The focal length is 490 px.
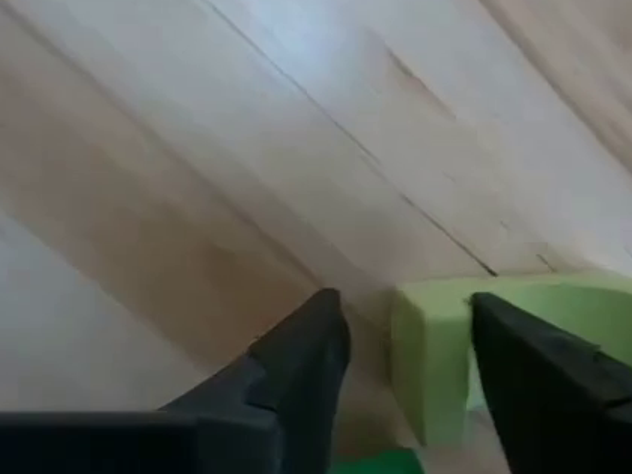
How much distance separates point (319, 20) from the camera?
11.2 cm

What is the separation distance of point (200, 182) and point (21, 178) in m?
0.038

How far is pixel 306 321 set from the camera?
8.9 cm

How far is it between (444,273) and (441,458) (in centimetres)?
5.1

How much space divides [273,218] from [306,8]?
0.162 ft

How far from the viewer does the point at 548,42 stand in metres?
0.115

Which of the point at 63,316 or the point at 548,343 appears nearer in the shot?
the point at 548,343

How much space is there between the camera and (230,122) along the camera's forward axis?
114 millimetres

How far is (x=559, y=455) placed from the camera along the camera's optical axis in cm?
6.1

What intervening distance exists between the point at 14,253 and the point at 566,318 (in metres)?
0.127

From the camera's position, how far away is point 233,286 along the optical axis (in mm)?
120

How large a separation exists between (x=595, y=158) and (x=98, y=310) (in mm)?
129

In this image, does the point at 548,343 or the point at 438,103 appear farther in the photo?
the point at 438,103

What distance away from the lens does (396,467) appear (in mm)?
113

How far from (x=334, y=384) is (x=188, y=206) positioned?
54 mm

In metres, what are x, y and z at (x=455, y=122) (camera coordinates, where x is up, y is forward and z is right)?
(0.028, 0.117, 0.034)

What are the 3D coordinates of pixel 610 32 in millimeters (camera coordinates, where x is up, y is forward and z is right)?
(52, 116, 75)

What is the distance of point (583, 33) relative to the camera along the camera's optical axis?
4.54 inches

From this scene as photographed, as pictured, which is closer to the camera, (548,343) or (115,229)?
(548,343)

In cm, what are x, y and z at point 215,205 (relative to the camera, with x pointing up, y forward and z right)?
(0.7, 11.7, -2.3)

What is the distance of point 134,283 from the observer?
118mm
